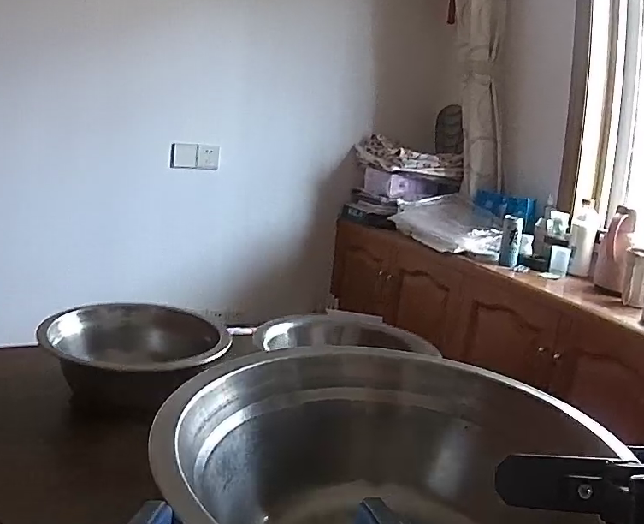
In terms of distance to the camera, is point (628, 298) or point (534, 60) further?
point (534, 60)

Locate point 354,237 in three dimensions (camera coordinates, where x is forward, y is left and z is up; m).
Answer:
(2.303, -0.117, 0.088)

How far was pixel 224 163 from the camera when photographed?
2.16m

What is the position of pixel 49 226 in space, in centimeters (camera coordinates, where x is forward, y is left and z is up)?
(194.3, 87.5, 13.6)

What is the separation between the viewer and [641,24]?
5.761ft

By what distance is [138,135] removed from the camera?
6.603 ft

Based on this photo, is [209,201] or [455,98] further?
[455,98]

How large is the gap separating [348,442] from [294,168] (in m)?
2.08

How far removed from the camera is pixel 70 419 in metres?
0.35

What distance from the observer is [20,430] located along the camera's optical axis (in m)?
0.33

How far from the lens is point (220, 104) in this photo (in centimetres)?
211.2

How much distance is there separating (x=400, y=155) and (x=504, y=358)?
840 mm

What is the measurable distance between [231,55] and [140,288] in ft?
2.82

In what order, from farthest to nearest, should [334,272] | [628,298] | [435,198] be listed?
[334,272]
[435,198]
[628,298]

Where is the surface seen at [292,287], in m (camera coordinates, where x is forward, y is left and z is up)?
(2.376, 0.108, -0.094)

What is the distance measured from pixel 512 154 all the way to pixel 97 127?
136.9 cm

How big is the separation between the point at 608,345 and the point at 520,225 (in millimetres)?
498

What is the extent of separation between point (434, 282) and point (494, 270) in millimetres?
245

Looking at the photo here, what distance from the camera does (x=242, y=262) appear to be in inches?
89.28

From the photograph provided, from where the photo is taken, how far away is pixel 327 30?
221.8 cm

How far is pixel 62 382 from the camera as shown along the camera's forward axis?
40.6 centimetres

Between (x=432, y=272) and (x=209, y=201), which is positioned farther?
(x=209, y=201)

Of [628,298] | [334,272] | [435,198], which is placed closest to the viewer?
[628,298]
